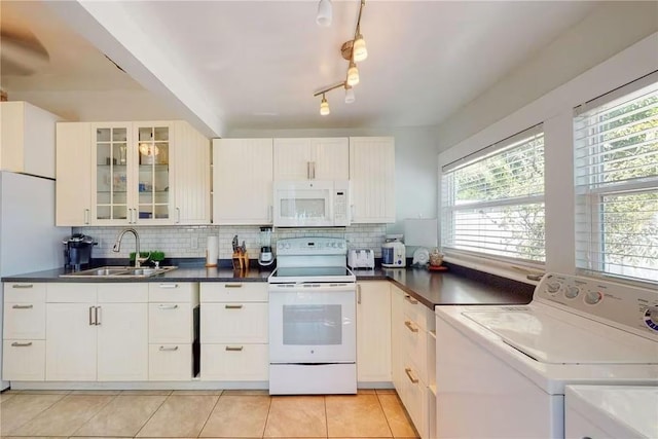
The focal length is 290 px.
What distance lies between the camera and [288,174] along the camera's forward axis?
2668 millimetres

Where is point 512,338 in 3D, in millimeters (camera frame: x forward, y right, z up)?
(991, 635, -413)

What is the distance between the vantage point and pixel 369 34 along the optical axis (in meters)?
1.50

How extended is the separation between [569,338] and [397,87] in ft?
5.93

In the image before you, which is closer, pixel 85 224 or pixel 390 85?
pixel 390 85

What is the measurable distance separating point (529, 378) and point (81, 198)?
3.42 meters

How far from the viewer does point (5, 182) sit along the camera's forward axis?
7.29 feet

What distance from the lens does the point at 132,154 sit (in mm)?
2641

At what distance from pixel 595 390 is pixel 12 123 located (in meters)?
3.82

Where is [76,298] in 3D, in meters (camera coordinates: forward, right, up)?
(2.23, -1.97, -0.62)

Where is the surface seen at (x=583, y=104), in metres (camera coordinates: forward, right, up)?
(1.32, 1.18, 0.53)

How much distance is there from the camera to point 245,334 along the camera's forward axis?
7.38 ft

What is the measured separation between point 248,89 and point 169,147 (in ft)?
3.53

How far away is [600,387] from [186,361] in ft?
8.05

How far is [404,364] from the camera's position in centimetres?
198

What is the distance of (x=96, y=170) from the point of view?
2631 mm

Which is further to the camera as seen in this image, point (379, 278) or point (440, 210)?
point (440, 210)

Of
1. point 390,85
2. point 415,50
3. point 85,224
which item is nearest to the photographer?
point 415,50

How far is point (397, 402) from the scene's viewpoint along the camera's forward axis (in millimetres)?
2105

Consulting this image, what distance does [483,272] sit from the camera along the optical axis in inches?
80.4

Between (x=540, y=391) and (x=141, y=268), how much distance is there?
3.04 meters

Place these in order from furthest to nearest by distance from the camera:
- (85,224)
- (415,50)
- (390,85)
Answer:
1. (85,224)
2. (390,85)
3. (415,50)
